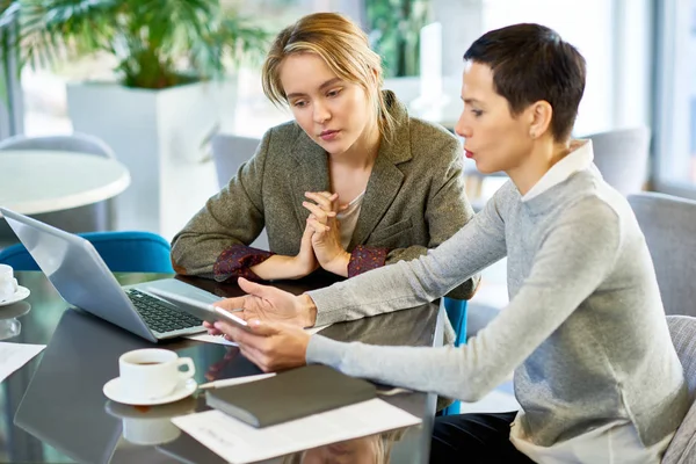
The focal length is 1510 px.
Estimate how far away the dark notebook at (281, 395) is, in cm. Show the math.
Edge pixels: (225, 414), (366, 380)
Physical span ≈ 20.2 cm
Span in pixels = √((366 - 225)² + (414 - 380)²) = 145 px
Distance from the camera = focal length · physical span / span in pixels = 1510 · 20.2 / 145 = 210.4 cm
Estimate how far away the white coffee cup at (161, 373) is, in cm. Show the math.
Edge pixels: (119, 373), (194, 373)
Physical span ≈ 10.6 cm
Span in pixels = 194 - 119 = 75 px
Distance from the camera = focal length · physical span / span in pixels = 1510 · 10.6 / 75 = 213.4 cm
